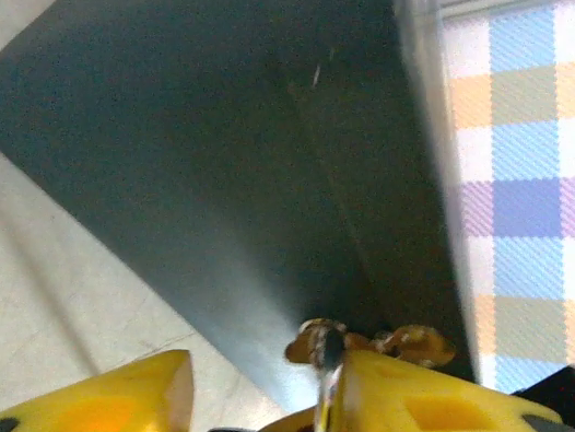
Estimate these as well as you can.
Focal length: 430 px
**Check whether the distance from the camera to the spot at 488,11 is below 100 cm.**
Yes

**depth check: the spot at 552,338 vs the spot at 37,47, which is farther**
The more distant is the spot at 552,338.

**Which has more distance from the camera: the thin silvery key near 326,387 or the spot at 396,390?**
The thin silvery key near 326,387.

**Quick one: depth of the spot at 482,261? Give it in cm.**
Depth: 67.2 cm.

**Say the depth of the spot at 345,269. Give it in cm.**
I'd estimate 8.3 cm.

